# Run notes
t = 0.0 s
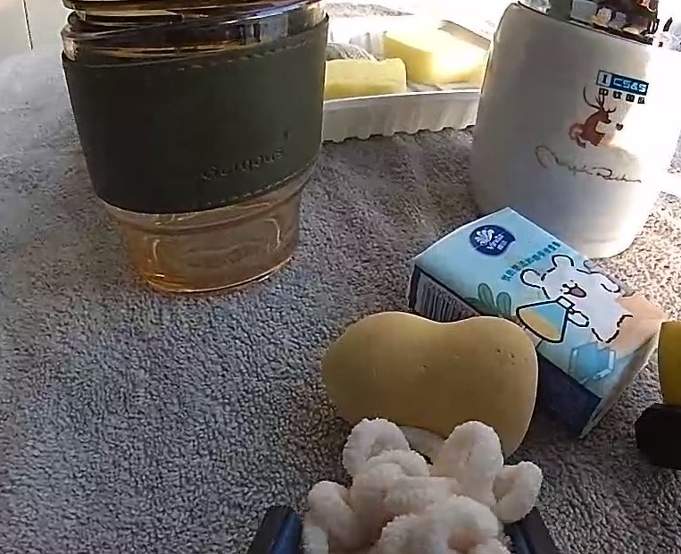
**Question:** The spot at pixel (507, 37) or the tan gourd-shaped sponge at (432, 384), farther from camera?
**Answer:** spot at pixel (507, 37)

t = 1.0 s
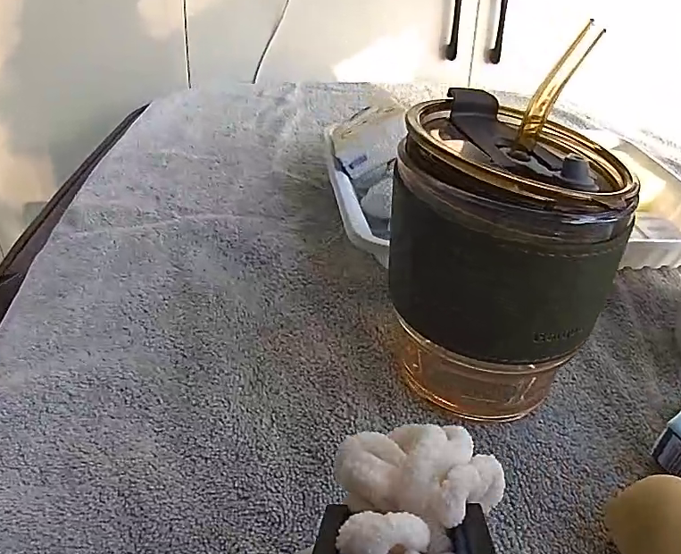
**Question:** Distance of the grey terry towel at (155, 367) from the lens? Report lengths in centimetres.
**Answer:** 24.5

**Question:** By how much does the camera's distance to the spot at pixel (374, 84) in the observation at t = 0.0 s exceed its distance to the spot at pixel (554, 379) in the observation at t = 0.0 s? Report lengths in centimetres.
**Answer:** 15.5

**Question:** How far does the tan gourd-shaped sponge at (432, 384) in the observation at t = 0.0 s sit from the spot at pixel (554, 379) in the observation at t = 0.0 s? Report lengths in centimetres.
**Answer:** 4.1

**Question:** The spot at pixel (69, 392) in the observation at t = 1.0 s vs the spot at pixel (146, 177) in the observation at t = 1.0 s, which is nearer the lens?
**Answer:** spot at pixel (69, 392) in the observation at t = 1.0 s

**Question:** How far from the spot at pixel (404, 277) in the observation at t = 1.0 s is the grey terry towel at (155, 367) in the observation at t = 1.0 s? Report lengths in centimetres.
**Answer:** 12.6

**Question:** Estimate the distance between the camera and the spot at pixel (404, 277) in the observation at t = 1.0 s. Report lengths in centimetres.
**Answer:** 19.7

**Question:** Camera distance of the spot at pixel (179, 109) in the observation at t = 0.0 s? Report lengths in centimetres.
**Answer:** 14.8

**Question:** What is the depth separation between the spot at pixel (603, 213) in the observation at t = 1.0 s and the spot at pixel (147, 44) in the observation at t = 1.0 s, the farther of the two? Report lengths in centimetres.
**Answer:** 52.2

